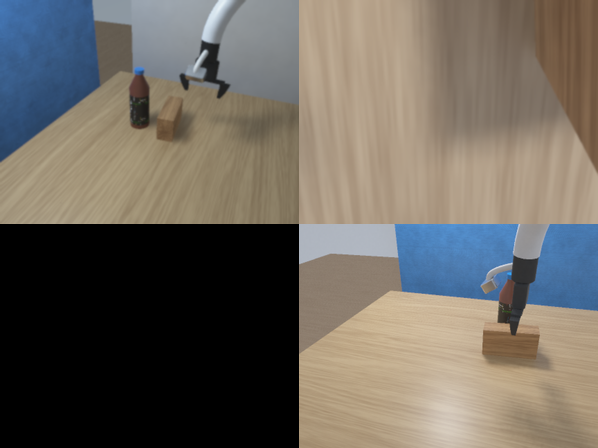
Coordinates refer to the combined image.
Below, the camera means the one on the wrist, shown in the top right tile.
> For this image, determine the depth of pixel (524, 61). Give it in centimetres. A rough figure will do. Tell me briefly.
25 cm or so.
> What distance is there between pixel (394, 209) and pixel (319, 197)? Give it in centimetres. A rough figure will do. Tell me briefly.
They're about 4 cm apart.
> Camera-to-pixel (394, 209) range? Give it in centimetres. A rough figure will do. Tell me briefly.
Pixel (394, 209) sits about 29 cm away.
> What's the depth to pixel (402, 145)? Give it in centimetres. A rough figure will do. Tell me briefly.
Roughly 27 cm from the viewpoint.
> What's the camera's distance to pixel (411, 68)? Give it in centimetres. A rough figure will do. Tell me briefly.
Approximately 25 cm.
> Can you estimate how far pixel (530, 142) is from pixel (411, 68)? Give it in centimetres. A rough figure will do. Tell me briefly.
~7 cm
